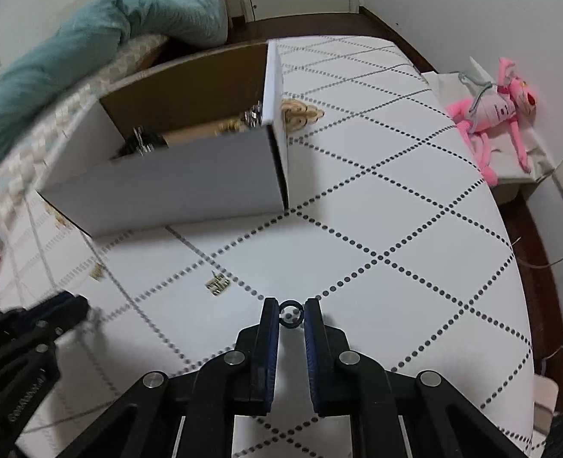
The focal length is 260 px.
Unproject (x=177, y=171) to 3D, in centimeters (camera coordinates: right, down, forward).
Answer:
(-5.6, -3.1, 13.3)

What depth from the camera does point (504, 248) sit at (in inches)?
5.23

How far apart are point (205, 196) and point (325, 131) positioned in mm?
115

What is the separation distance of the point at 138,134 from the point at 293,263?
0.196 metres

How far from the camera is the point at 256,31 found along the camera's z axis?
4.961 feet

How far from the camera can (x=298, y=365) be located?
0.411 feet

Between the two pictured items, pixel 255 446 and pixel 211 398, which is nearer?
pixel 211 398

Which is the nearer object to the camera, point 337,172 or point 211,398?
point 211,398

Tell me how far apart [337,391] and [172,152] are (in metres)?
0.123

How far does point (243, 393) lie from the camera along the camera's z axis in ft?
0.203

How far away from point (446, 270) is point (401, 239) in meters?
0.035

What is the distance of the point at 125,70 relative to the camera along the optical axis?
517 mm

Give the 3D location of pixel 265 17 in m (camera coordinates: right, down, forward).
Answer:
(-0.151, -1.744, 1.670)

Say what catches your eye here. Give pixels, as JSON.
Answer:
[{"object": "pink plush toy", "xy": [503, 106]}]

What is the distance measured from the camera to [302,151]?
199 mm

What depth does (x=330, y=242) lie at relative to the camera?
0.157m

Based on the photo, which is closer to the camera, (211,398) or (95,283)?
(211,398)

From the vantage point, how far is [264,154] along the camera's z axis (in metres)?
0.127
